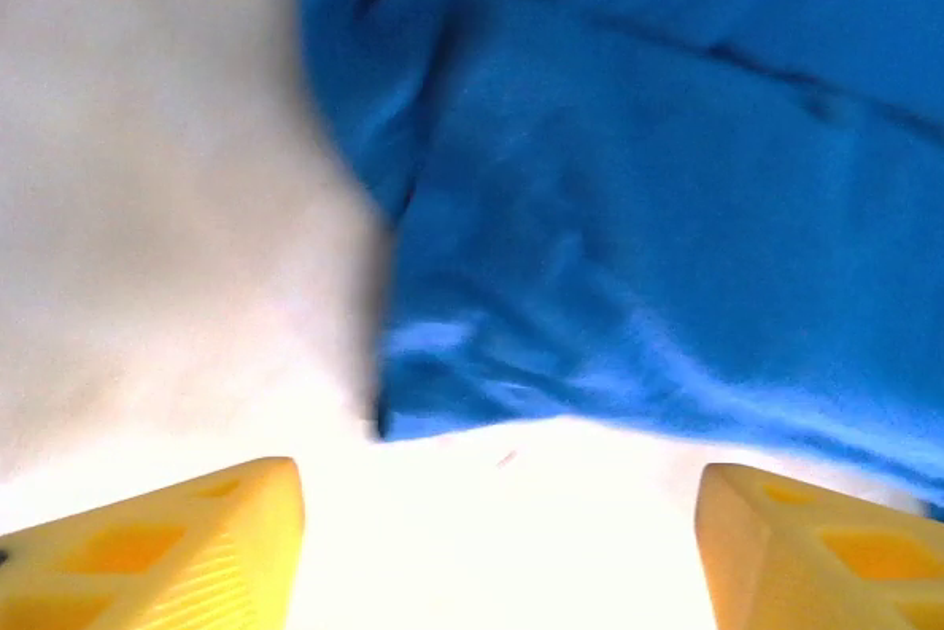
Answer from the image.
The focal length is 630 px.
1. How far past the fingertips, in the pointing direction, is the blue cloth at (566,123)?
7.7 centimetres
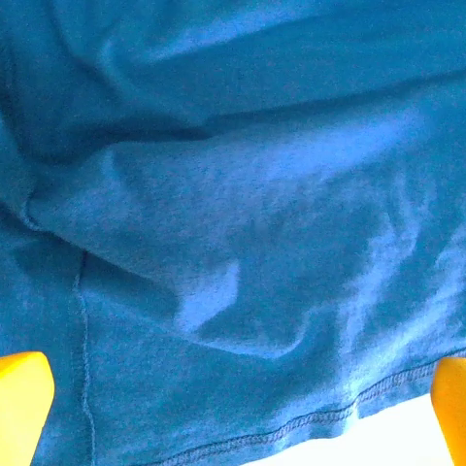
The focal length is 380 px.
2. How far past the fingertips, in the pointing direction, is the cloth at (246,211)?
9.3 centimetres
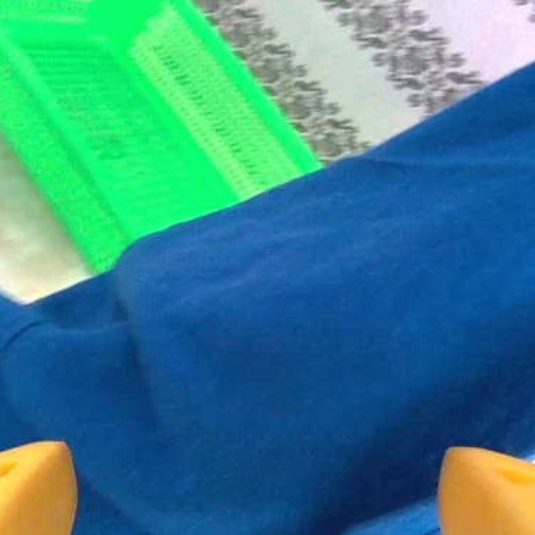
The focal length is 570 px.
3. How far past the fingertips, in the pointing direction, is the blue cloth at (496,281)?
2.9 centimetres
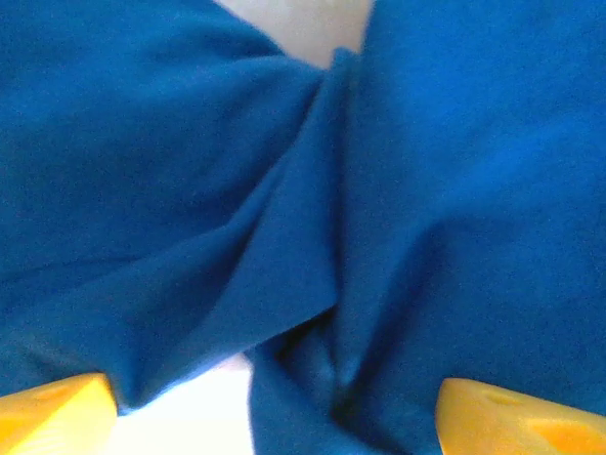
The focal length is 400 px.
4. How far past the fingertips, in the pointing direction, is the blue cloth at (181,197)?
3.1 centimetres
